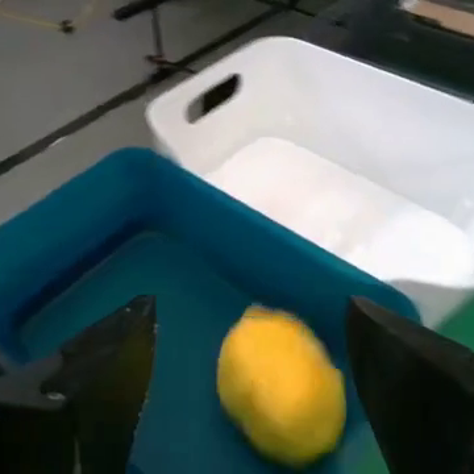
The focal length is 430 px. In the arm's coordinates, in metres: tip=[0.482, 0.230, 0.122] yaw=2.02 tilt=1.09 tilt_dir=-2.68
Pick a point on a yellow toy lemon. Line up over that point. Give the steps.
Yellow toy lemon: pixel (282, 382)
Where the gripper would land: (240, 457)
Offset right in the image ≈ 0.018 m
Offset up in the image ≈ 0.018 m
Image right, in the arm's axes = (cos(yaw), sin(yaw)) = (cos(2.02), sin(2.02)) = (-0.434, 0.901)
Image up, in the arm's axes = (-sin(yaw), cos(yaw)) = (-0.901, -0.434)
Move = offset right × image right + offset up × image up = 0.018 × (-0.434, 0.901) + 0.018 × (-0.901, -0.434) = (-0.024, 0.008) m
Target = tip + move = (0.482, 0.230) + (-0.024, 0.008) = (0.458, 0.238) m
Distance to move = √((-0.024)² + 0.008²) = 0.025 m
Lined up before the move (within 0.02 m)? 0.025 ≥ 0.02, so no
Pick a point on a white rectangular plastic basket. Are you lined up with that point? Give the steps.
White rectangular plastic basket: pixel (382, 171)
Where the gripper would land: (240, 457)
Offset right in the image ≈ 0.108 m
Offset up in the image ≈ 0.182 m
Image right, in the arm's axes = (cos(yaw), sin(yaw)) = (cos(2.02), sin(2.02)) = (-0.434, 0.901)
Image up, in the arm's axes = (-sin(yaw), cos(yaw)) = (-0.901, -0.434)
Move = offset right × image right + offset up × image up = 0.108 × (-0.434, 0.901) + 0.182 × (-0.901, -0.434) = (-0.211, 0.018) m
Target = tip + move = (0.482, 0.230) + (-0.211, 0.018) = (0.271, 0.248) m
Distance to move = √((-0.211)² + 0.018²) = 0.212 m
Lined up (within 0.02 m)? 0.212 ≥ 0.02, so no
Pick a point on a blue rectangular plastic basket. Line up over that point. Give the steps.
Blue rectangular plastic basket: pixel (73, 263)
Where the gripper would land: (240, 457)
Offset right in the image ≈ -0.098 m
Offset up in the image ≈ 0.103 m
Image right, in the arm's axes = (cos(yaw), sin(yaw)) = (cos(2.02), sin(2.02)) = (-0.434, 0.901)
Image up, in the arm's axes = (-sin(yaw), cos(yaw)) = (-0.901, -0.434)
Move = offset right × image right + offset up × image up = -0.098 × (-0.434, 0.901) + 0.103 × (-0.901, -0.434) = (-0.050, -0.133) m
Target = tip + move = (0.482, 0.230) + (-0.050, -0.133) = (0.432, 0.097) m
Distance to move = √((-0.050)² + (-0.133)²) = 0.142 m
Lined up before the move (within 0.02 m)? 0.142 ≥ 0.02, so no
